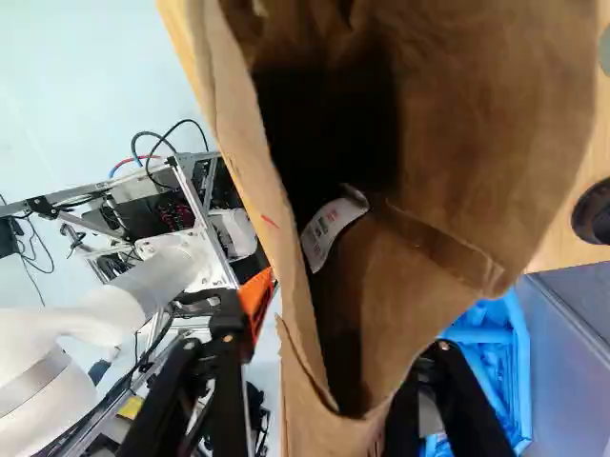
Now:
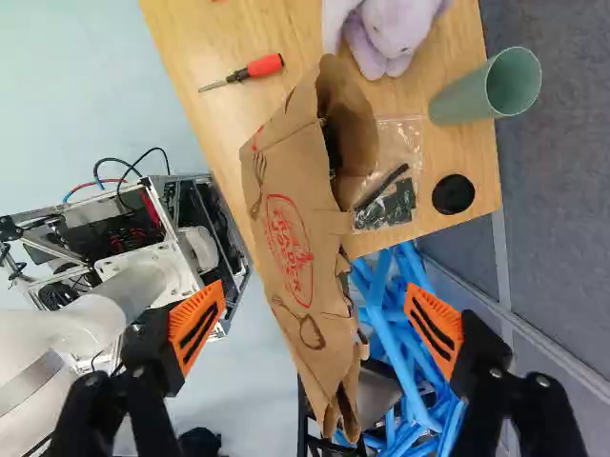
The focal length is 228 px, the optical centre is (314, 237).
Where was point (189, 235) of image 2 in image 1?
[224, 219]
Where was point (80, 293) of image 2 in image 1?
[128, 269]
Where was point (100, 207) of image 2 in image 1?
[141, 184]
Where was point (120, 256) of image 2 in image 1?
[156, 238]
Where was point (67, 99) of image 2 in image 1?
[124, 66]
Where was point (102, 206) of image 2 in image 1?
[142, 183]
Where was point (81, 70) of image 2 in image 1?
[134, 33]
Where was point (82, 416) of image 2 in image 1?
on the gripper
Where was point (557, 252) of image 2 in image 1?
out of view
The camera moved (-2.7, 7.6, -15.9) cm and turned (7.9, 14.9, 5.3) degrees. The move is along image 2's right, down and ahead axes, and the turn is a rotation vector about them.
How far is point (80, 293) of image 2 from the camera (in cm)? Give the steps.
Match in image 1: (128, 269)
Lens distortion: too large to triangulate
Estimated depth ≈ 71.4 cm
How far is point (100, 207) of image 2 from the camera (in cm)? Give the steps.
Match in image 1: (141, 184)
Lens distortion: small
With the camera's turn undone = (141, 184) rotated by (-7.9, -14.9, -5.3) degrees = (23, 229)
Shift in x = 23 - 100 = -77 px
Pixels from centre = 23 - 314 = -291 px
Depth = (focal length * move right - pixels from centre * move ahead) / shift = (228 * (-2.7) - (-291) * (-15.9)) / (-77) = (-615.6 - 4626.9) / (-77) = -5242.5 / (-77) = 68.1 cm
